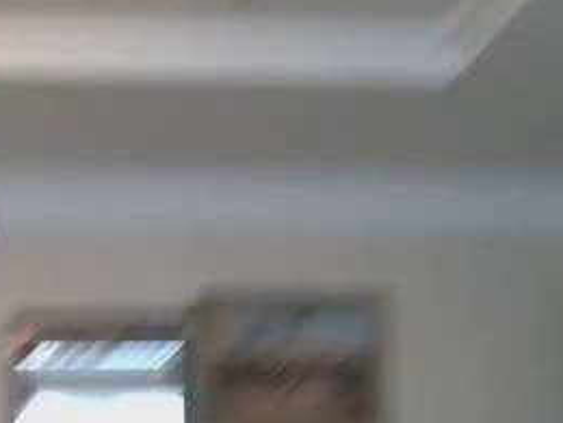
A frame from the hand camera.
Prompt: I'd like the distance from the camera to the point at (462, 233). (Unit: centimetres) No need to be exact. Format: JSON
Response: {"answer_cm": 394}

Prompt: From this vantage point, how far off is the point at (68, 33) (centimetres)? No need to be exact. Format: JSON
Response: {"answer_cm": 273}

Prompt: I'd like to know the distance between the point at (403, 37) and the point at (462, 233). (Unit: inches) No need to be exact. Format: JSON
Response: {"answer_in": 49}

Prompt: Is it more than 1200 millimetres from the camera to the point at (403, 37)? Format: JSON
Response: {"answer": true}

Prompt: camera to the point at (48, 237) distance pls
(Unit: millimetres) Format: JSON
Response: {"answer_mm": 3567}

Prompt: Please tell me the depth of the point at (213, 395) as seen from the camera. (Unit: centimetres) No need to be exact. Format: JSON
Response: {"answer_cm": 349}

